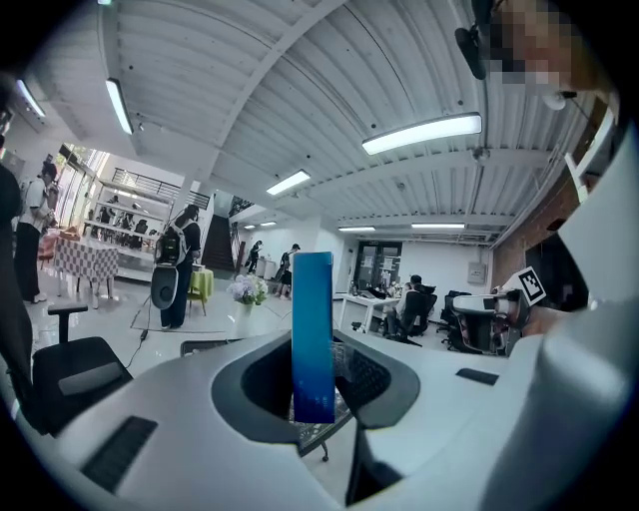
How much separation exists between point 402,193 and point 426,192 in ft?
1.56

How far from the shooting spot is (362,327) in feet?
6.64

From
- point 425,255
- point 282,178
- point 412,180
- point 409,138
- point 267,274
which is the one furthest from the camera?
point 267,274

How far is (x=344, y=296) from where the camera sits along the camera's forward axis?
2.48 meters

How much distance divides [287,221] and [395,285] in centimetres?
430.6

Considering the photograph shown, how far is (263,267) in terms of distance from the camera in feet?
18.60

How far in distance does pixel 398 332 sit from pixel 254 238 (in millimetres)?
6382

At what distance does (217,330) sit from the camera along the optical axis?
5.679 ft

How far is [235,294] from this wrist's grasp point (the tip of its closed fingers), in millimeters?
573

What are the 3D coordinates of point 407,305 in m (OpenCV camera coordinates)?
(1.436, 0.783, 2.068)

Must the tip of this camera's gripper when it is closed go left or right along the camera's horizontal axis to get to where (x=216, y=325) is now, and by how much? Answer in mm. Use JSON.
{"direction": "left", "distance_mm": 1452}

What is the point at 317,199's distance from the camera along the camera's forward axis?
150.17 inches

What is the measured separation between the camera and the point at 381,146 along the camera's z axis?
132.1 centimetres

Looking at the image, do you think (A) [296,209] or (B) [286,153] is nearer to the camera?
(B) [286,153]

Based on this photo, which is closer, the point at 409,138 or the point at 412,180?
the point at 409,138

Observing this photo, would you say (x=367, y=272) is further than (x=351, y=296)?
Yes

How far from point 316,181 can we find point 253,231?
4615mm

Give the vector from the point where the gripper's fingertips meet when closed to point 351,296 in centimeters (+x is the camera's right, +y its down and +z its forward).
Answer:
(60.1, 63.8, 232.5)

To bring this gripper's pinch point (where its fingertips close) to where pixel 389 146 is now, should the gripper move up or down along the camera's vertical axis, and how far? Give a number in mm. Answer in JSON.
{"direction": "up", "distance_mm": 1211}

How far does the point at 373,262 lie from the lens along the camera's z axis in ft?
18.37

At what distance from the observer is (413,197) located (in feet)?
8.88

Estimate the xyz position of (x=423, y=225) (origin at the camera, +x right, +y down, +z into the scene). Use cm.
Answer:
(251.0, -71.5, 301.9)

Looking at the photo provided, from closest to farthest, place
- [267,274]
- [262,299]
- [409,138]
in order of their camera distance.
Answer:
[262,299]
[409,138]
[267,274]

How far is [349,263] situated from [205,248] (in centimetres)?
571.3

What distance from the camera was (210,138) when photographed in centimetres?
184.7

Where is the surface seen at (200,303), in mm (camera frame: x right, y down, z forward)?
(-2162, 905, 2351)

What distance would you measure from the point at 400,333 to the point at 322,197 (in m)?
3.51
